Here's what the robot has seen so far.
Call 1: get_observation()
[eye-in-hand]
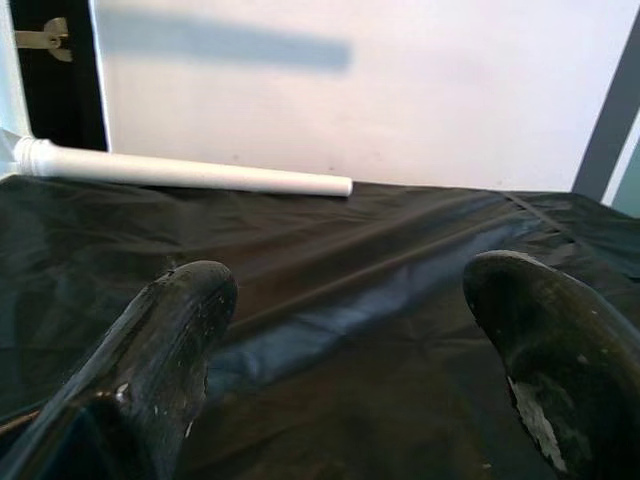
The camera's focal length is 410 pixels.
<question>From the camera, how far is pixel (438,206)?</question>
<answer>approx. 547 millimetres</answer>
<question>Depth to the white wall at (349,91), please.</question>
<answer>approx. 648 millimetres</answer>
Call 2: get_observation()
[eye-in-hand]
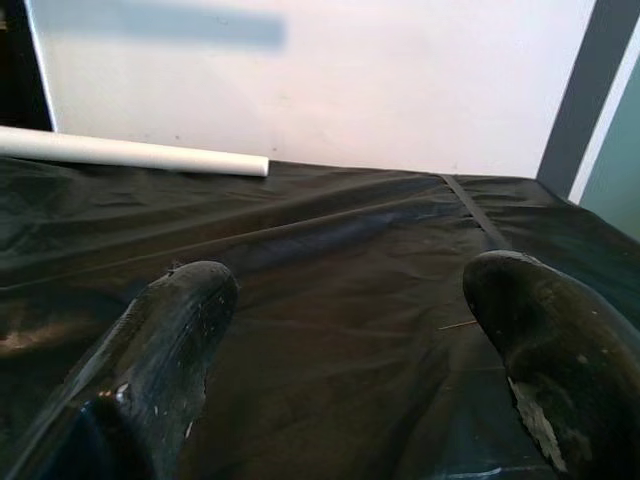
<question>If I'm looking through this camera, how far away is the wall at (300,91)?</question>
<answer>approx. 641 millimetres</answer>
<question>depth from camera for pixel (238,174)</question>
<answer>approx. 539 millimetres</answer>
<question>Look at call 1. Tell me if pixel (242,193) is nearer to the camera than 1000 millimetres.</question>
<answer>yes</answer>
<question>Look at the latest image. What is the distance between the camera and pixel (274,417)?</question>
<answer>approx. 179 millimetres</answer>
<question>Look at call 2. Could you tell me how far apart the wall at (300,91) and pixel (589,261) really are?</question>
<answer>approx. 464 millimetres</answer>
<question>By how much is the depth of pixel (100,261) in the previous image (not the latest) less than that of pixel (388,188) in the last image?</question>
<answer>223 millimetres</answer>
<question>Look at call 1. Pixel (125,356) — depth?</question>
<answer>approx. 60 millimetres</answer>
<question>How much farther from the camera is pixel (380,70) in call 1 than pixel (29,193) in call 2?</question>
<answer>238 millimetres</answer>
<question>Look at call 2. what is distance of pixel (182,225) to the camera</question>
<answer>approx. 367 millimetres</answer>
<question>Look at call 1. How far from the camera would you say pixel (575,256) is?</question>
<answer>approx. 419 millimetres</answer>
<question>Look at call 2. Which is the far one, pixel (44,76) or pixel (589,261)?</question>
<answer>pixel (44,76)</answer>
